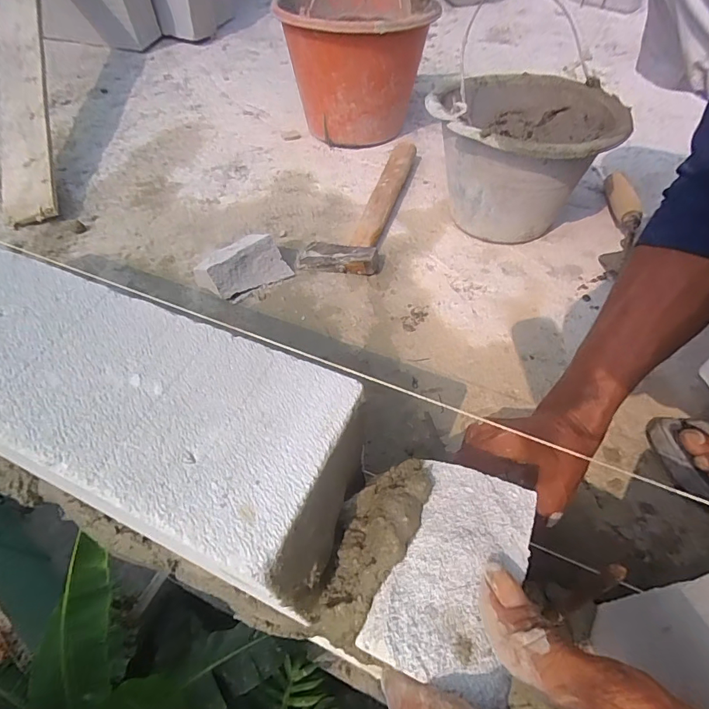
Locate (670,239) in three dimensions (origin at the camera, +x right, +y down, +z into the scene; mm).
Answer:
(246, -90, 338)

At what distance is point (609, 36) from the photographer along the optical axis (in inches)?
46.24

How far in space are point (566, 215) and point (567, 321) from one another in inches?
9.51

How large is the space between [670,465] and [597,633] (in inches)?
7.55

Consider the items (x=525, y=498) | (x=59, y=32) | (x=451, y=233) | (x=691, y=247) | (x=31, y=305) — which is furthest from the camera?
(x=59, y=32)

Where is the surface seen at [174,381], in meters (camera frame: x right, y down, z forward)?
(-0.091, 0.014, 0.217)

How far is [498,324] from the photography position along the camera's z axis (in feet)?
1.803

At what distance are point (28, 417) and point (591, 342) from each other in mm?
383

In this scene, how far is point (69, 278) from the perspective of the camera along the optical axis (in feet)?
0.868

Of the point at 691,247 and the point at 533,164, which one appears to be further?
the point at 533,164

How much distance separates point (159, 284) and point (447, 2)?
4.210 ft

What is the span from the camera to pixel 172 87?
1041mm

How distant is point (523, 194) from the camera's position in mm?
558

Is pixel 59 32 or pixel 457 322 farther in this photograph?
pixel 59 32

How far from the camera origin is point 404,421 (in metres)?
0.466

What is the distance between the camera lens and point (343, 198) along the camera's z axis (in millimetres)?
741

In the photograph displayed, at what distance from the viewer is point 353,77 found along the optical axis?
0.725 meters

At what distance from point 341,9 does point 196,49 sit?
1.845ft

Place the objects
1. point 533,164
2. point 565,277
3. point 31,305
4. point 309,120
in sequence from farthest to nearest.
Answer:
point 309,120 > point 565,277 > point 533,164 > point 31,305

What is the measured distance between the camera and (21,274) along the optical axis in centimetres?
26.8

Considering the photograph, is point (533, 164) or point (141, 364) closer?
point (141, 364)

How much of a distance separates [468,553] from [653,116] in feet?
3.520

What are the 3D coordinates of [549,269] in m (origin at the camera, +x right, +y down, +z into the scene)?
(0.276, -0.120, 0.614)
